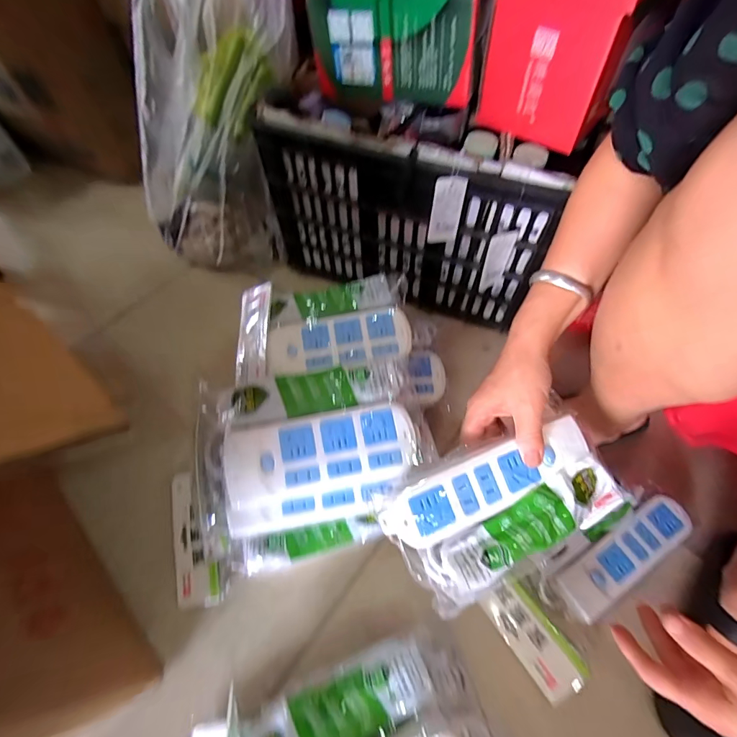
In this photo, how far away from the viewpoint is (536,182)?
18.16 inches

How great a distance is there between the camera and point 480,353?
676 millimetres

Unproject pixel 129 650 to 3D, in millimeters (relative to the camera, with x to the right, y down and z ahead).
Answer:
(-241, 284, 404)

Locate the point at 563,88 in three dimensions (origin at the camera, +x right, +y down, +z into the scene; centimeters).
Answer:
(20.6, -29.5, 42.3)

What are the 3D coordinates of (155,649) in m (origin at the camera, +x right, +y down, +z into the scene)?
(-0.233, 0.306, 0.437)

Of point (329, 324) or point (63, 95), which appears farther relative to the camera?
point (63, 95)

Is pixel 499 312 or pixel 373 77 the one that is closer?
pixel 373 77

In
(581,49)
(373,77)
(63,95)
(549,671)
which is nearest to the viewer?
(581,49)

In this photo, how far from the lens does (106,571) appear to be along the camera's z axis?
46.5 cm

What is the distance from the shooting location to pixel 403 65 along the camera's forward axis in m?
0.477

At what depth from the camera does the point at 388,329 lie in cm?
50.7

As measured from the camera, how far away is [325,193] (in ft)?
1.940

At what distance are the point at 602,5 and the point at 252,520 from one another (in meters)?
0.582

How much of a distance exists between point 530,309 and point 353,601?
0.387 metres

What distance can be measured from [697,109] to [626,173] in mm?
96

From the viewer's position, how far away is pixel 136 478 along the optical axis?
53.9cm

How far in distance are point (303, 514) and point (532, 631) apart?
294mm

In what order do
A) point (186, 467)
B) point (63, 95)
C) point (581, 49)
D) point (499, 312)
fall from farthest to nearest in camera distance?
point (63, 95), point (499, 312), point (186, 467), point (581, 49)

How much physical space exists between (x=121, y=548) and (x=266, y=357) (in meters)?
0.292

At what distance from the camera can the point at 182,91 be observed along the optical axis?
555mm

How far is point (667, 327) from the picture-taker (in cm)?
26.2

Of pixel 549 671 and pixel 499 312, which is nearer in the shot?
pixel 549 671

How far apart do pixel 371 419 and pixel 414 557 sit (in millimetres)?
135
